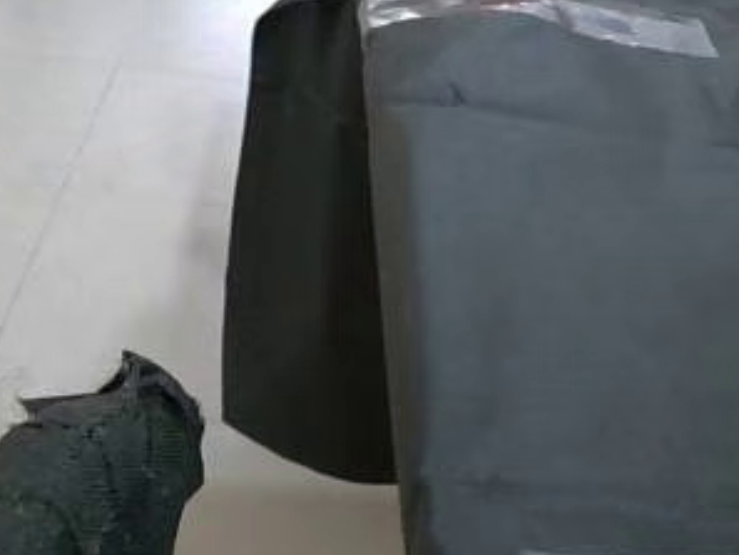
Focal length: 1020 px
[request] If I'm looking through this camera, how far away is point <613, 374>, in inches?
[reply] The camera sees point <613, 374> at a depth of 10.2 inches.
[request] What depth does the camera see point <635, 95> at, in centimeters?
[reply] Looking through the camera, point <635, 95> is about 42.7 centimeters away.
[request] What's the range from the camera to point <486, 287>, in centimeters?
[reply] The camera is separated from point <486, 287> by 28.8 centimeters.
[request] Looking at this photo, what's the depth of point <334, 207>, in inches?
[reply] Measured from the camera, point <334, 207> is 31.6 inches away.
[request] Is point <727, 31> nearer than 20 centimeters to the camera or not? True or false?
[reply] false
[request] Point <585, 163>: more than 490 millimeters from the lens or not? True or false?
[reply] false
